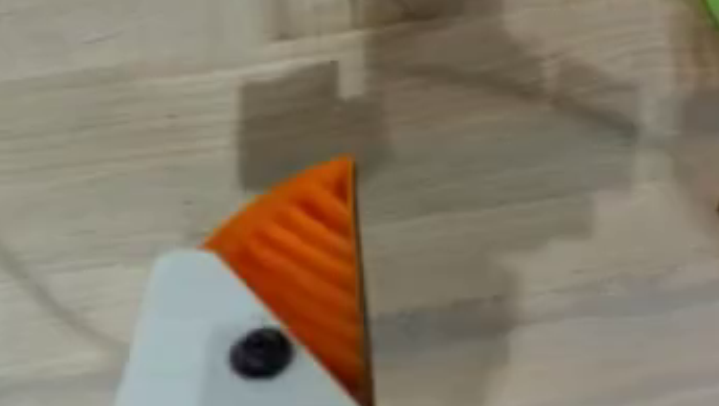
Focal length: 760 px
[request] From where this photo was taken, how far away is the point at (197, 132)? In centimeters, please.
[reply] I'd estimate 34.4 cm.
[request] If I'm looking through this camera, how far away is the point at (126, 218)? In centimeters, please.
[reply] The depth is 34.9 cm.
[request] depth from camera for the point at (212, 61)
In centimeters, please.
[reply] Estimated at 33.9 cm.
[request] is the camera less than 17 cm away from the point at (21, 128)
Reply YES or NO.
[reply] NO.
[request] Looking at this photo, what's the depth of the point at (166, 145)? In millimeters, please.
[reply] 344 mm or so.
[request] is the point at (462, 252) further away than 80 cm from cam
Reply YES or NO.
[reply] NO.
